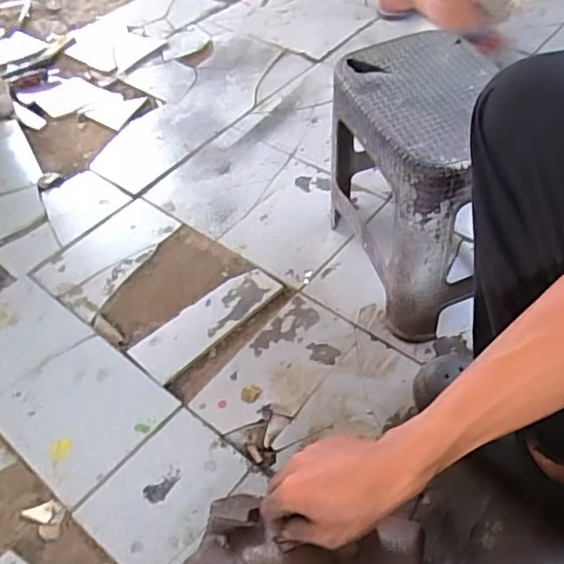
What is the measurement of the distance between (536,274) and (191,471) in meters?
0.514

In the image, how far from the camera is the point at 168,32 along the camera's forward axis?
1.498 m

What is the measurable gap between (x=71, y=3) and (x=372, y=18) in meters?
0.846

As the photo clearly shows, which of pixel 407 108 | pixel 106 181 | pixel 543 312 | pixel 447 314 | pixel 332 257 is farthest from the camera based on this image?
pixel 106 181

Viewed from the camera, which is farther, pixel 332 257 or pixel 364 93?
pixel 332 257

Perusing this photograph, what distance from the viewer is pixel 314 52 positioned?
1.375 meters

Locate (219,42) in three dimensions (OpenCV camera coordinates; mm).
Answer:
(-146, -585, 1454)

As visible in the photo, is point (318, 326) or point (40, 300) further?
point (40, 300)

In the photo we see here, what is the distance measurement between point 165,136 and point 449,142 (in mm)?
726

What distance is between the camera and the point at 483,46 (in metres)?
1.268

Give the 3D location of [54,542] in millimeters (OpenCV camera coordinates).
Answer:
(-277, 322, 738)

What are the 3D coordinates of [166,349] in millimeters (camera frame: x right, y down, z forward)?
(-170, 103, 896)

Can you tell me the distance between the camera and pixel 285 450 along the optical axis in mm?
767

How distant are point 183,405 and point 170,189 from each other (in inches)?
18.23

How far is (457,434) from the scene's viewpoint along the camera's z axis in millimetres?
404

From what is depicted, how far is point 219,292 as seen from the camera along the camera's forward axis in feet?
3.123

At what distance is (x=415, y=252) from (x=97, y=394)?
495 millimetres

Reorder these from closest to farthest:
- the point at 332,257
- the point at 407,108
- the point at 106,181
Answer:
the point at 407,108, the point at 332,257, the point at 106,181

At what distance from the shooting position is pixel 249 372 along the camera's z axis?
84.5 centimetres

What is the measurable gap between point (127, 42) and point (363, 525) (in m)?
1.367

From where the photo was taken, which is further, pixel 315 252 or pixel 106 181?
pixel 106 181

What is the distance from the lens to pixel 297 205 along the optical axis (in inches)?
42.03

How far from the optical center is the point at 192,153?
3.918ft
